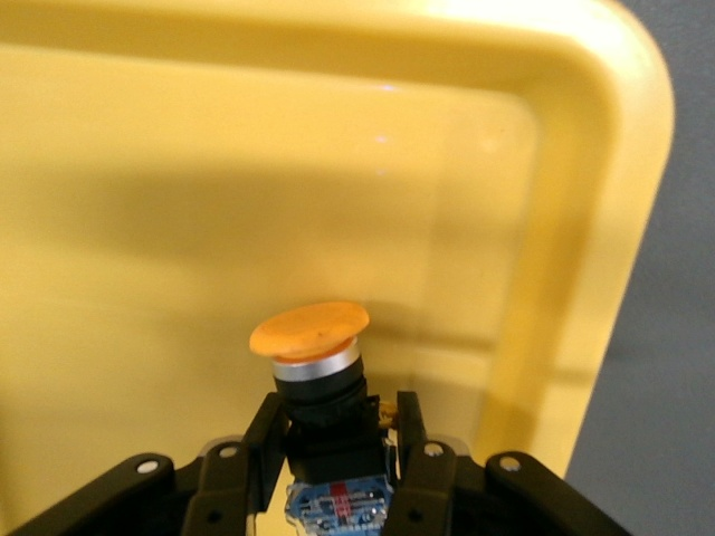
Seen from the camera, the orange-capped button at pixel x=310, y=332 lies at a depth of 5.2 in.
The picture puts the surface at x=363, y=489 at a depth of 5.4 in.
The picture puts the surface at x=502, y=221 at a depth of 5.7 in.
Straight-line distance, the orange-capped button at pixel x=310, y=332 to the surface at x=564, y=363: 3.2 in.
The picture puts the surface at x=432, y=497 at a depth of 3.5 in.
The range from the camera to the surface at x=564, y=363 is 5.4 in.
